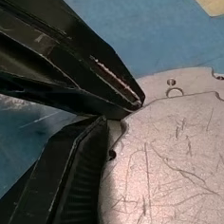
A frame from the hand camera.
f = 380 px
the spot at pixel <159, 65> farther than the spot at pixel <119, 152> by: 78mm
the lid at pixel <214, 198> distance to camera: 84mm
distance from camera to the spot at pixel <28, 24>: 105mm
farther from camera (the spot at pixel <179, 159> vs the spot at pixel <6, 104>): The spot at pixel <6, 104>
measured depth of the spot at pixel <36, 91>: 107mm
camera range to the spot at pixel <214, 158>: 90mm
